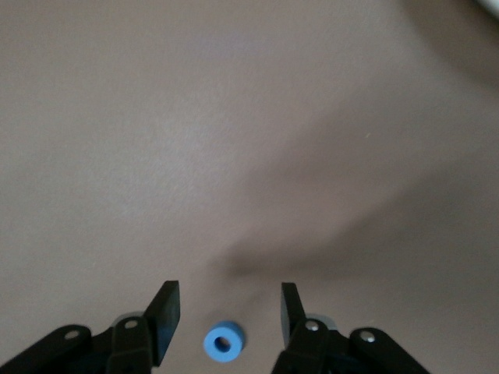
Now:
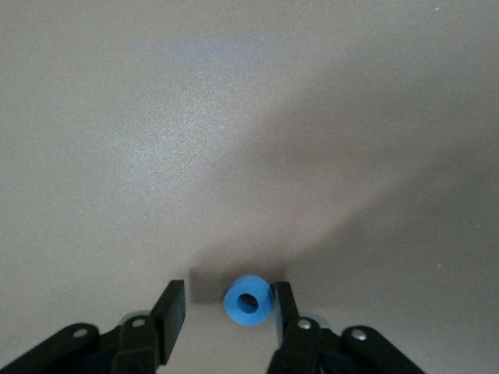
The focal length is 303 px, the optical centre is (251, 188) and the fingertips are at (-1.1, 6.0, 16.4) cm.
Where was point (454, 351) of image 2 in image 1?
out of view
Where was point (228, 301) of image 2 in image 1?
[207, 342]
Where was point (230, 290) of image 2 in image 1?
[210, 333]
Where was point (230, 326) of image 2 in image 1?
[207, 362]
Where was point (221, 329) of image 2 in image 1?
[200, 363]
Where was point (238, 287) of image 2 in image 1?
[216, 331]
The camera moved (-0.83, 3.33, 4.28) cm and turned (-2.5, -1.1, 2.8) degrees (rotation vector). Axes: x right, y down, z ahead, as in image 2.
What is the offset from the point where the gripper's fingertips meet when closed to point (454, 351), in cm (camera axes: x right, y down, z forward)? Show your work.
In image 1: out of view, so can't triangulate
Depth by eye ≈ 15.1 cm
Right of the camera ≈ 10.2 cm
Down from the camera ≈ 8.3 cm
Offset = (right, down, depth) − fingertips = (10.2, 8.3, 15.1) − (-1.1, 6.0, 16.4) = (11.3, 2.3, -1.3) cm
Between the fingers? no
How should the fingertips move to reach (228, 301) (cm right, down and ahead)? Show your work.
In image 1: (207, 342)
Lens distortion: small
Without the rotation = (207, 342) rotated by (2.5, 1.1, -2.8) degrees = (221, 327)
Shift in y = 327 − 301 = 26 px
Pixels from centre = 327 − 188 = 139 px
Depth = (focal length × move down − pixels from centre × move ahead) ÷ shift = (303 × 3.33 − 139 × 4.28) ÷ 26 = (1008.99 − 594.92) ÷ 26 = 414.07 ÷ 26 = 15.9 cm
Right of the camera = (x − centre x) × depth ÷ focal length = (228 − 251) × 15.9 ÷ 303 = -1.2 cm
Down from the camera = (y − centre y) × depth ÷ focal length = (301 − 188) × 15.9 ÷ 303 = 5.9 cm
Offset = (right, down, depth) − fingertips = (-1.2, 5.9, 15.9) − (-1.1, 6.0, 16.4) = (-0.1, -0.1, -0.5) cm
Between the fingers? yes
